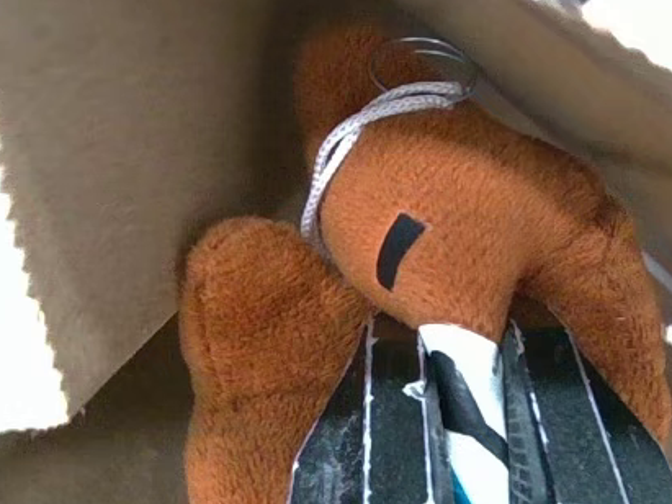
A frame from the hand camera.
Q1. Distance from camera to the brown plush toy at (447, 229): does it exceed 60 mm? Answer yes or no.
A1. Yes

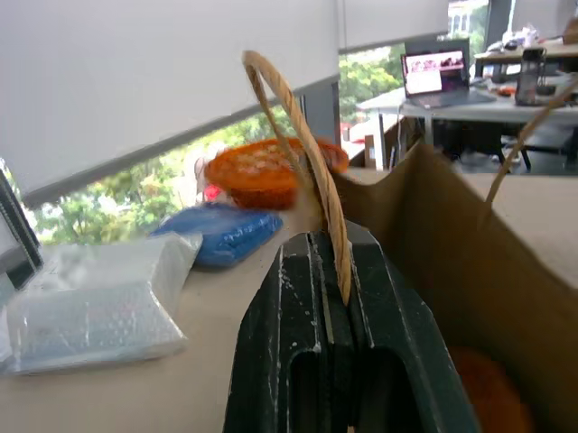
Q2. Distance from camera to the orange basket at (270, 171): does it exceed 1000 mm? Answer yes or no.
A2. No

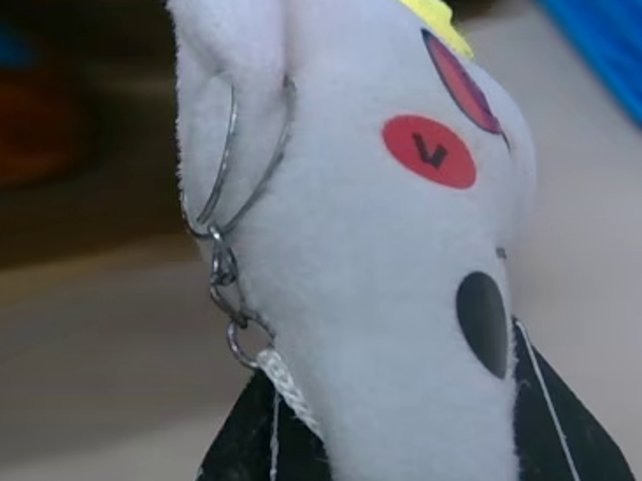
Q3. Distance from camera to the white plush toy at (358, 251): does it exceed 100 mm? Answer yes or no.
A3. No

